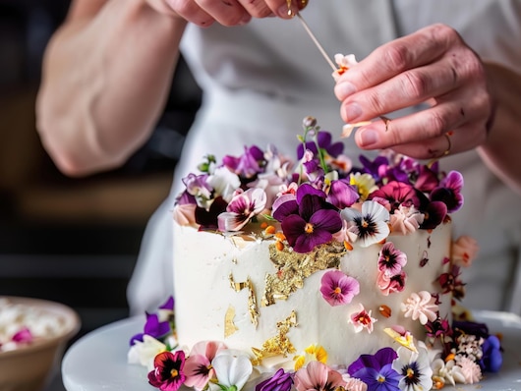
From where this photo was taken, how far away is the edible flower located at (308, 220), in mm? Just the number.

918

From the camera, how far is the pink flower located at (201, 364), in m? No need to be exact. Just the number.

0.94

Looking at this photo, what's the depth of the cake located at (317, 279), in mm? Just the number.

933

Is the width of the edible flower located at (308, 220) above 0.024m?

Yes.

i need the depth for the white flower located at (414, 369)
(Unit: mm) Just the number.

943

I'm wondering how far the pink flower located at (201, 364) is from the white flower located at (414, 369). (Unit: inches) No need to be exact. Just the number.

6

